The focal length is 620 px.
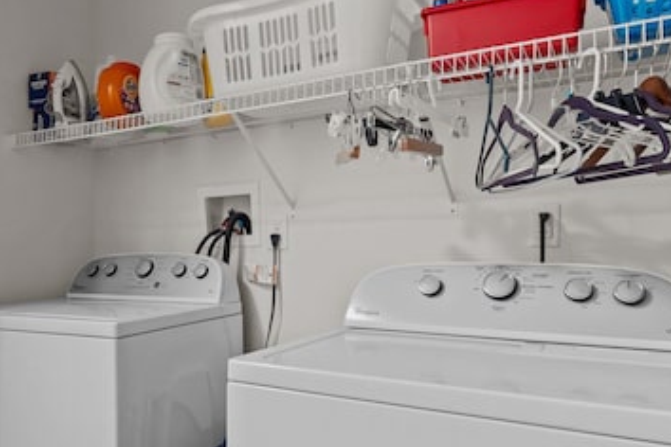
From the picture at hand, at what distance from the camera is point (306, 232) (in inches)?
79.7

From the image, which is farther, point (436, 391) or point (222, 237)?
point (222, 237)

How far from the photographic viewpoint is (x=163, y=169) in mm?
2273

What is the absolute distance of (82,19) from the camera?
8.06 feet

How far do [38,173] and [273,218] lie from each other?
93 cm

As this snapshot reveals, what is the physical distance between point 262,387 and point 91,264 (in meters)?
1.31

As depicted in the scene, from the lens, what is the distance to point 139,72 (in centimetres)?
206

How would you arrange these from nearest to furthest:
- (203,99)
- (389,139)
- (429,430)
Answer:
1. (429,430)
2. (389,139)
3. (203,99)

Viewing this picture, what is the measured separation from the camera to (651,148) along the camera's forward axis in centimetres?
138

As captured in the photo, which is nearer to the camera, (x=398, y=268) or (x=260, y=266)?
(x=398, y=268)

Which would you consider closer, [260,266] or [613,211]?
[613,211]

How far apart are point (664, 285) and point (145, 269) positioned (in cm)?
149

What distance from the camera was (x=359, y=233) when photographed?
1949 millimetres

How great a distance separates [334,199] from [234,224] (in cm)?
37

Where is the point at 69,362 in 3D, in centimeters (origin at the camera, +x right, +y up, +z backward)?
(-69, -36, -152)

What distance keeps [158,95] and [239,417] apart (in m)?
1.10

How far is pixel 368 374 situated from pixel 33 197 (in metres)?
1.63

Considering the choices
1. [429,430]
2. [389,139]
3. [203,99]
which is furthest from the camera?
[203,99]

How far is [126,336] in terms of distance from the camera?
150cm

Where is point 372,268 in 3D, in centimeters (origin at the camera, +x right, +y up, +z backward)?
(10, -14, -192)

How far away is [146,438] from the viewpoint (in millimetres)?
1561

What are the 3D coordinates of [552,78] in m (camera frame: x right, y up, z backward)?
(0.53, 0.36, -1.67)

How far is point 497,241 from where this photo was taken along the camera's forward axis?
5.84ft
